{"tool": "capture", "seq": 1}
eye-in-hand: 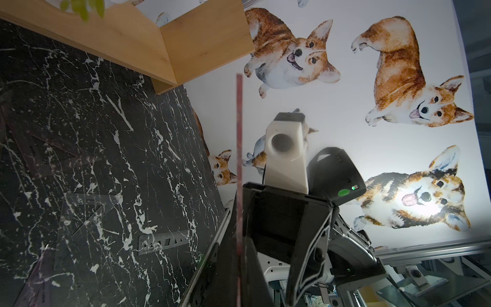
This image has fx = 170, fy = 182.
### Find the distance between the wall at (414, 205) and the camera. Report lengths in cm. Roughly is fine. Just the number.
65

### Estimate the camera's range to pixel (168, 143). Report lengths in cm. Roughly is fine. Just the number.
49

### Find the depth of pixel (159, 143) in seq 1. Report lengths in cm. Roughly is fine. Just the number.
45

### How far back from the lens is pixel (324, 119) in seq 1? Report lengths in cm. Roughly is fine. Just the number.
67

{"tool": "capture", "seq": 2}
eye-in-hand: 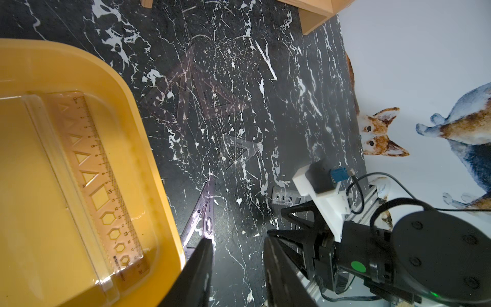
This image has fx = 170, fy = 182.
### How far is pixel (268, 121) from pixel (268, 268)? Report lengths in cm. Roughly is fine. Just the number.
28

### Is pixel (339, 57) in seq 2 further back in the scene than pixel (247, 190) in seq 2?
Yep

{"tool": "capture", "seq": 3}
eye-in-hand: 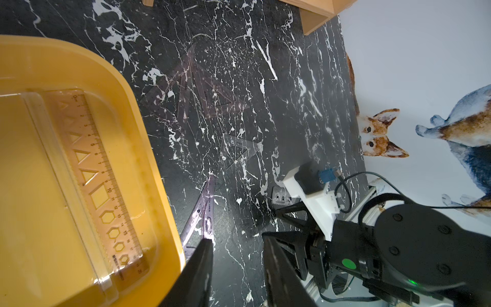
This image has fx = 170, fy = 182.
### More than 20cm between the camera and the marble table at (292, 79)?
Yep

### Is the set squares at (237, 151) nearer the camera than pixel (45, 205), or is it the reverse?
pixel (45, 205)

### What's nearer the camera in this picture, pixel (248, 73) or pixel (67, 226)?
pixel (67, 226)

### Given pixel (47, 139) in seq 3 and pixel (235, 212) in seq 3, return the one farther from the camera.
pixel (235, 212) in seq 3

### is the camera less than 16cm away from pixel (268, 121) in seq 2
Nope

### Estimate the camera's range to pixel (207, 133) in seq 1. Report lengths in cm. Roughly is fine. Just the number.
75

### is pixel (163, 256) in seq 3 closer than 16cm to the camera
Nope

